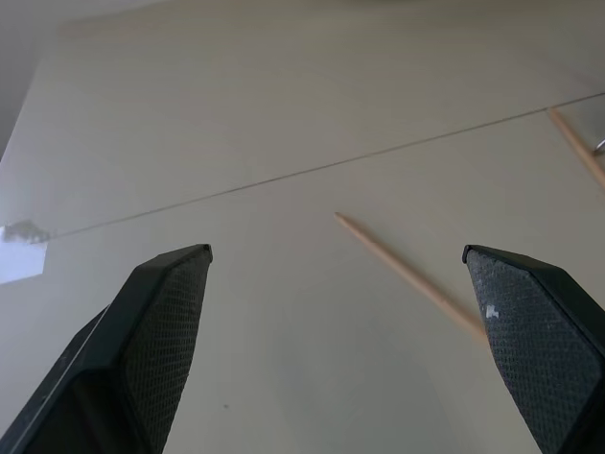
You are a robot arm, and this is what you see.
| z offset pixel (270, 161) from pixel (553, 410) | 24.8 centimetres |
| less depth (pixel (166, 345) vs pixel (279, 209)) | pixel (166, 345) |
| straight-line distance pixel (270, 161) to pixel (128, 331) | 26.4 centimetres |
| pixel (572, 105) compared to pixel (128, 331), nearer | pixel (128, 331) |
